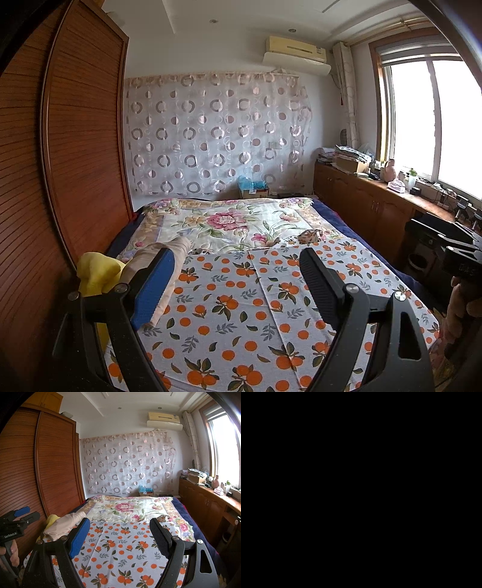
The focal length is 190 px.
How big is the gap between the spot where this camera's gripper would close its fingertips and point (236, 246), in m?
0.789

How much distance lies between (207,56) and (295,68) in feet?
3.312

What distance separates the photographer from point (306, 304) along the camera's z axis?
0.983 ft

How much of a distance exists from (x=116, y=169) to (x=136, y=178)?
1028 millimetres

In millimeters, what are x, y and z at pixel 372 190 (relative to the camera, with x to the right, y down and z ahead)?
(1164, -112, 1286)

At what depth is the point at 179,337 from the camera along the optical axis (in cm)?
23.7

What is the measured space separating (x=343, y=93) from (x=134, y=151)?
2504 mm

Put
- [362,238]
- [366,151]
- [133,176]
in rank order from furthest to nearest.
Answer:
[133,176] > [366,151] > [362,238]

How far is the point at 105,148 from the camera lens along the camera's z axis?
83.2 cm

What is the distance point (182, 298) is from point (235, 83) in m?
2.038

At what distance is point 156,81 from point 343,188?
2.288 meters

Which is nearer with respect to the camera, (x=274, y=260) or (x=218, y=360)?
(x=218, y=360)

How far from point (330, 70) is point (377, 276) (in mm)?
2433

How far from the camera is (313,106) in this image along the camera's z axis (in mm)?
1881

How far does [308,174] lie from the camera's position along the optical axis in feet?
7.064

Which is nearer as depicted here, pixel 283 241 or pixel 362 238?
pixel 283 241

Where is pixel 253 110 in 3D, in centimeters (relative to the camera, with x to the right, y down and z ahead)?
(19.3, -101.5, 184.5)

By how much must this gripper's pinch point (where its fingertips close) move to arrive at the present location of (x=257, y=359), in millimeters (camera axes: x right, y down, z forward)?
(32, 195, 73)

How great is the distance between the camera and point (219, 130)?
1882mm

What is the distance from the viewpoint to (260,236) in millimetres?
991

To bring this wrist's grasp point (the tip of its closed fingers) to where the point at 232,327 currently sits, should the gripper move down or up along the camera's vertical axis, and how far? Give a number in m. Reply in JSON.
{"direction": "down", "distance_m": 0.172}

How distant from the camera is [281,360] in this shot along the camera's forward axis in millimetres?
198

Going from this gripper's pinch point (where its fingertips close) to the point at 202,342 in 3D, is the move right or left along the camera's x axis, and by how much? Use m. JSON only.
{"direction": "left", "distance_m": 0.052}

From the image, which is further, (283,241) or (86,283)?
(283,241)

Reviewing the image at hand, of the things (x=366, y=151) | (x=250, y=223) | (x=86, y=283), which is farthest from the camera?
(x=366, y=151)

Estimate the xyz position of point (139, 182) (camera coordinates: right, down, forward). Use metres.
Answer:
(-1.115, -0.248, 1.941)

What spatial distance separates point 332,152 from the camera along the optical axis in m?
1.860
